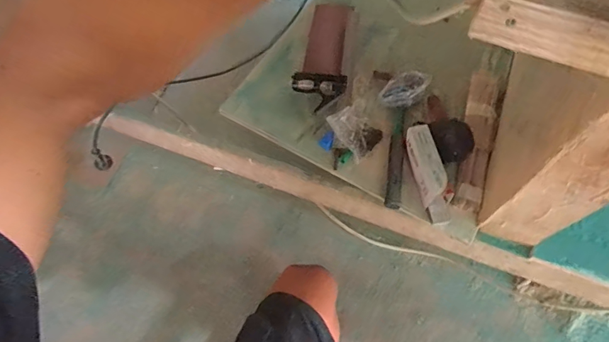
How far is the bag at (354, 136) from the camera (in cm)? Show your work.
Edge pixels: (335, 112), (370, 151)
Physical span ≈ 9.2 cm
Span in the image = √((370 - 335)² + (151 - 112)²) = 52 px
Focal length ≈ 430 px
Depth = focal length · physical span / span in the image = 430 · 9.2 / 52 = 76.1 cm
